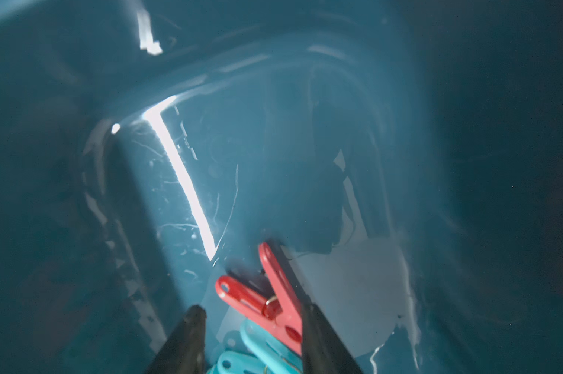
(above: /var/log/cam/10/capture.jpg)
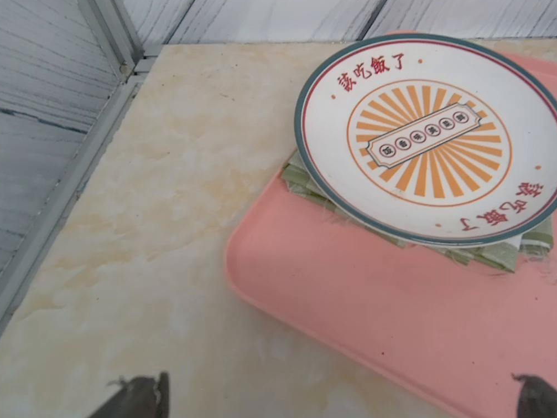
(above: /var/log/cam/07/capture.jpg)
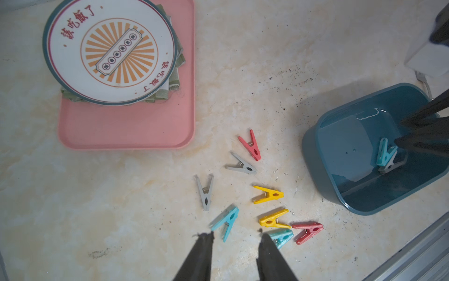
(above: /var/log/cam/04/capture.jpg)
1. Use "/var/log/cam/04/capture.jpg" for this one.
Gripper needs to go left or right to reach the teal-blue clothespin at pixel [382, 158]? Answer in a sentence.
Relative to the end effector, the teal-blue clothespin at pixel [382, 158] falls on the right.
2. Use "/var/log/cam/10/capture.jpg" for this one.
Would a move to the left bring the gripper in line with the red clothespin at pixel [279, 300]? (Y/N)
N
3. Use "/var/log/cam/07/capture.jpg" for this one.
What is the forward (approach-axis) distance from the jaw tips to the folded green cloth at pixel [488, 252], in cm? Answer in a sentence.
Along where the gripper points, the separation between its tips and the folded green cloth at pixel [488, 252] is 12.0 centimeters.
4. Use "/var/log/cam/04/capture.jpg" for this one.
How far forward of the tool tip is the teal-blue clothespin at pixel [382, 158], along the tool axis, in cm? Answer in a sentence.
The forward offset of the teal-blue clothespin at pixel [382, 158] from the gripper's fingertips along the tool axis is 20.5 centimeters.
